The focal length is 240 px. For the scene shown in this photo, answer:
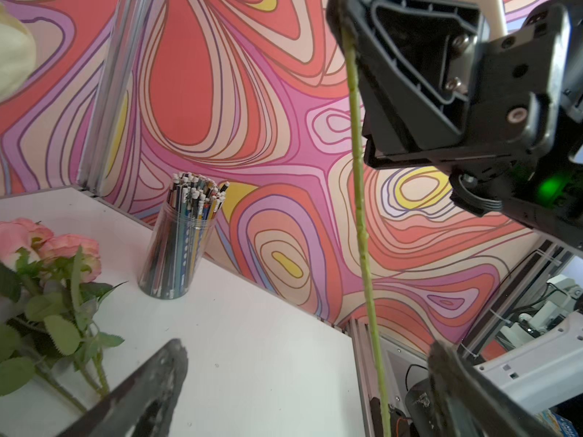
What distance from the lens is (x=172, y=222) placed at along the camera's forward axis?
37.7 centimetres

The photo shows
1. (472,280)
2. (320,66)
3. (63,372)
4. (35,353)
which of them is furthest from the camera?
(472,280)

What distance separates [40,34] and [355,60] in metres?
0.58

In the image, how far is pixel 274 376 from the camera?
0.39m

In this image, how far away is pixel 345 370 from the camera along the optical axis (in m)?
0.47

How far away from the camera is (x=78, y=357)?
273mm

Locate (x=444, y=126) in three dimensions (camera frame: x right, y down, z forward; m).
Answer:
(0.077, -0.043, 0.119)

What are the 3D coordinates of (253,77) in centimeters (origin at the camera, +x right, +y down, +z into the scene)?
(-7.9, -28.3, 52.1)

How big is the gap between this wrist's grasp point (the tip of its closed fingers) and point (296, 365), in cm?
38.4

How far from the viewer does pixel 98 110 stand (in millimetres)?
560

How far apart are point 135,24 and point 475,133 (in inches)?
26.33

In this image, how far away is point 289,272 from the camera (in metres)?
0.63

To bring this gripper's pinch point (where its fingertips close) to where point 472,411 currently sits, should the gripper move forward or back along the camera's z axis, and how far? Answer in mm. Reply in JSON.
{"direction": "back", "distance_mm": 32}

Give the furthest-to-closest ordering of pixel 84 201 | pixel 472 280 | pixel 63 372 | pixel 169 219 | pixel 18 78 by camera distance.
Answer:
pixel 472 280
pixel 84 201
pixel 169 219
pixel 63 372
pixel 18 78

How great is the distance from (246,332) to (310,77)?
0.48 metres

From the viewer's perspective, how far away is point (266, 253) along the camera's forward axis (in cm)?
62.8

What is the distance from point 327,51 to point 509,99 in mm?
458

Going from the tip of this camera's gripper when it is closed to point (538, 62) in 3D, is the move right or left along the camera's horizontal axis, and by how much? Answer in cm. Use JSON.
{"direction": "right", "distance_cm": 11.4}

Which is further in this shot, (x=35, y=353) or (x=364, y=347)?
(x=364, y=347)

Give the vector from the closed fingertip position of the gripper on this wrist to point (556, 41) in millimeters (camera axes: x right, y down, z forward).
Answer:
(120, -127, 11)

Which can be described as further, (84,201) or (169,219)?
(84,201)

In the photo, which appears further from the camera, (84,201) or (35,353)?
(84,201)

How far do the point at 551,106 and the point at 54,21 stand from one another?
663mm

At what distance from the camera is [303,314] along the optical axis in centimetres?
55.8

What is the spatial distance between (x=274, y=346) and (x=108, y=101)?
60.3 cm

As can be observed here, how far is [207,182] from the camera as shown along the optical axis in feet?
1.33

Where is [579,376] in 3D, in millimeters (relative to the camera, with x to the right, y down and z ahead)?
(344, 177, 278)
